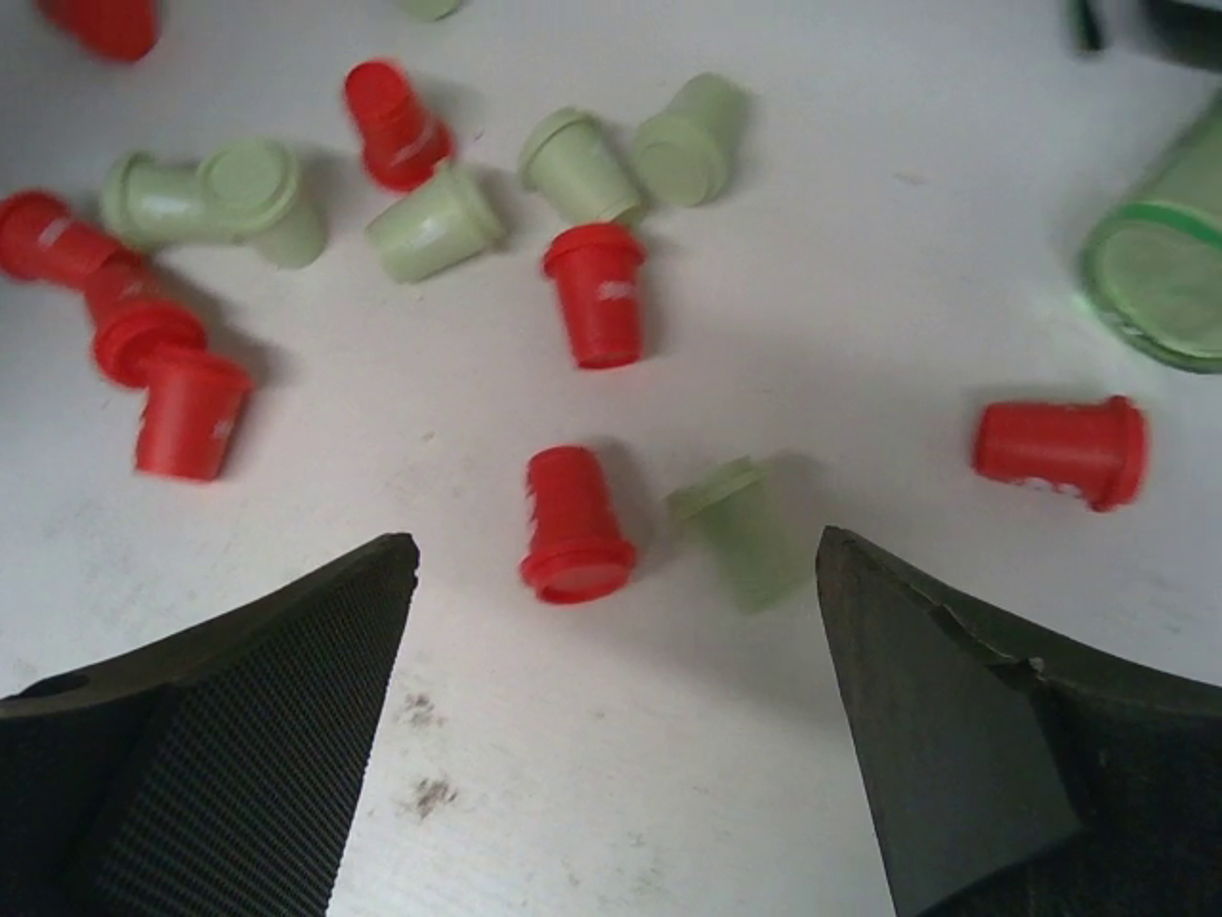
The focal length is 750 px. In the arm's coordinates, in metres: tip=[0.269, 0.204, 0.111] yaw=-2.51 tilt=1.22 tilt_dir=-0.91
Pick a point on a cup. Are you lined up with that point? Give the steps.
Cup: pixel (566, 163)
Where the gripper would land if it went straight down: (628, 623)
Offset right in the image ~ -0.018 m
Offset up in the image ~ 0.156 m
Image right, in the arm's axes = (cos(yaw), sin(yaw)) = (cos(-2.51), sin(-2.51)) = (-0.807, -0.590)
Image up, in the arm's axes = (-sin(yaw), cos(yaw)) = (0.590, -0.807)
Move = offset right * image right + offset up * image up = -0.018 * (-0.807, -0.590) + 0.156 * (0.590, -0.807) = (0.107, -0.115) m
New position = tip + move = (0.269, 0.204) + (0.107, -0.115) = (0.376, 0.089) m
Distance to move = sqrt(0.107**2 + (-0.115)**2) = 0.157 m
Lined up (within 0.02 m)? 0.157 >= 0.02, so no
